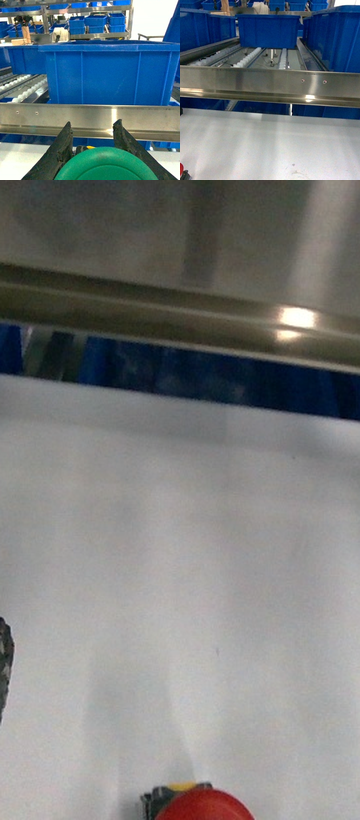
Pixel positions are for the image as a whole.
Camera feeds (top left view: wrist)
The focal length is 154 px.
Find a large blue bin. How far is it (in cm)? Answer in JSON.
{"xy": [111, 73], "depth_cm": 37.3}
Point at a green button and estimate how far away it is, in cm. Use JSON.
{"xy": [107, 164], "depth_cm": 6.6}
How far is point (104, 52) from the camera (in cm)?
35.6
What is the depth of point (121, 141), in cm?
8.0
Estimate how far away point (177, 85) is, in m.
0.51
